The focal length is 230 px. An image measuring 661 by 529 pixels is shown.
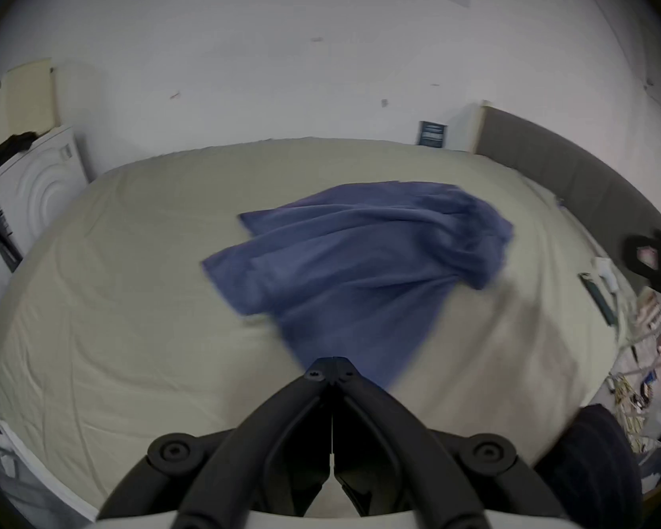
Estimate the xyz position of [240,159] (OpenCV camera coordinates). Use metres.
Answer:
(-0.284, -0.331, 0.629)

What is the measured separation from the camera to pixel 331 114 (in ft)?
2.91

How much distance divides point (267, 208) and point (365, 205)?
0.18m

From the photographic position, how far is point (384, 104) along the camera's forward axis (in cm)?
89.2

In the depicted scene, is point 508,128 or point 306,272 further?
point 508,128

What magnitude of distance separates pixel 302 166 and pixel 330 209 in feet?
0.94

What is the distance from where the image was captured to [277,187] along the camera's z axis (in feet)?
1.55

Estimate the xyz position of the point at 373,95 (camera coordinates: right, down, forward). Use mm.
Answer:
(203, -795, 853)

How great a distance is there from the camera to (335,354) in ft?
0.72

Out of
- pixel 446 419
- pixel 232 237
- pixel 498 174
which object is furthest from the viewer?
pixel 498 174

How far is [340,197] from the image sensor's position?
42.4 cm

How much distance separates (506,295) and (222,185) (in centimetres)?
62.4

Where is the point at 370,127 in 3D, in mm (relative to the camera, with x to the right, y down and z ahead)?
(194, -671, 963)

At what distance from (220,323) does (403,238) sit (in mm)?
277

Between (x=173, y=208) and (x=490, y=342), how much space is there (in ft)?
2.00

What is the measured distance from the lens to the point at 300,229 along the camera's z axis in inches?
13.00

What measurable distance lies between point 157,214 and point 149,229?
0.06 meters

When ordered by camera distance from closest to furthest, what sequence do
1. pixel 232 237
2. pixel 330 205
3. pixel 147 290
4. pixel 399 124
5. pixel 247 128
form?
pixel 147 290 < pixel 232 237 < pixel 330 205 < pixel 247 128 < pixel 399 124

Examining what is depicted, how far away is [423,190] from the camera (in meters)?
0.47

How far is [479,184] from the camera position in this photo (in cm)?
60.9

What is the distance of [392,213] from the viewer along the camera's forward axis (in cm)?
33.8

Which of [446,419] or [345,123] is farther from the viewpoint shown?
[345,123]

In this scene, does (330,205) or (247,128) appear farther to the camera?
(247,128)
